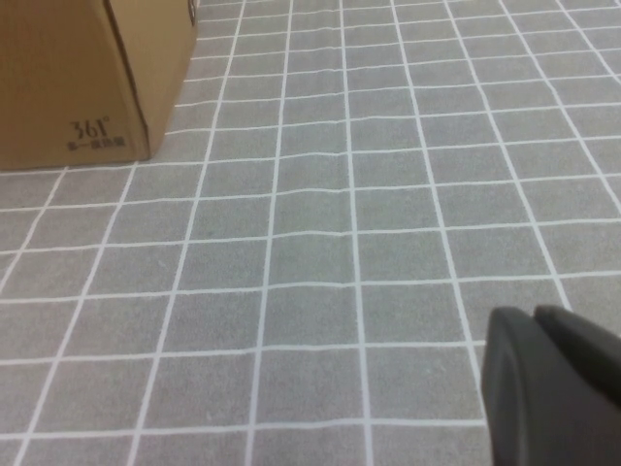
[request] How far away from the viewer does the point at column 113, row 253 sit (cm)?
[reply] 33.0cm.
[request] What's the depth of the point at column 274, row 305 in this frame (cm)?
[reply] 29.2cm.
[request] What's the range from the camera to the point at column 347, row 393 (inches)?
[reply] 9.9in.
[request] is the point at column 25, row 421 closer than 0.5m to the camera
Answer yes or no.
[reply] Yes.
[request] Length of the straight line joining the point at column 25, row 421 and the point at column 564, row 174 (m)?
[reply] 0.314m.
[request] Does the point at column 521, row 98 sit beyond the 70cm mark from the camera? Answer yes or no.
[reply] No.
